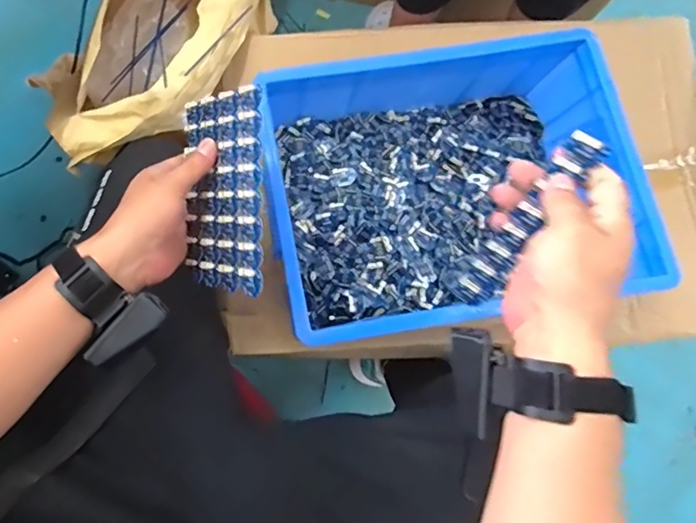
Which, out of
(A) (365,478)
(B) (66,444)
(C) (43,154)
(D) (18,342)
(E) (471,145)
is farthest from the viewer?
(C) (43,154)

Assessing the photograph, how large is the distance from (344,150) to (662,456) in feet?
2.799

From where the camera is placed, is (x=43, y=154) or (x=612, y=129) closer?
(x=612, y=129)

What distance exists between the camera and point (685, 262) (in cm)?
71.0

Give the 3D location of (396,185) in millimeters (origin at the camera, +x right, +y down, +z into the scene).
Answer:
(57, -98, 643)

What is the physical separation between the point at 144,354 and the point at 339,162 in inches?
13.06

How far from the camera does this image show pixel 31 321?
0.360 meters

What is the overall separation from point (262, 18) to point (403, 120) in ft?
0.865

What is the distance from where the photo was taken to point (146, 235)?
1.316 ft

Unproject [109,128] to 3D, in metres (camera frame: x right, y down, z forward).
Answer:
(-0.278, -0.156, 0.542)

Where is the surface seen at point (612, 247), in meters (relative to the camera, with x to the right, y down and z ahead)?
(0.166, -0.012, 0.354)

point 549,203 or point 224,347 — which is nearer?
point 549,203

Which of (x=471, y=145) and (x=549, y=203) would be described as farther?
(x=471, y=145)

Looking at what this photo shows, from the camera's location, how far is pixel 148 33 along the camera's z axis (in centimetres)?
62.3

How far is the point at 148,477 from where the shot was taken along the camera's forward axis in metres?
0.586

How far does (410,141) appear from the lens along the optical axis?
670mm

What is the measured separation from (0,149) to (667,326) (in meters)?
1.256

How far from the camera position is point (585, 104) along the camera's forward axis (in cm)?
63.3

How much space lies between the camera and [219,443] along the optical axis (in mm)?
608

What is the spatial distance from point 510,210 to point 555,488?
0.641ft

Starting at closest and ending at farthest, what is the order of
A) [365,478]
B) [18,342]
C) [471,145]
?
[18,342]
[365,478]
[471,145]

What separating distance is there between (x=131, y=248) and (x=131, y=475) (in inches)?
12.64

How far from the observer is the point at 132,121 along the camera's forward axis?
21.43 inches
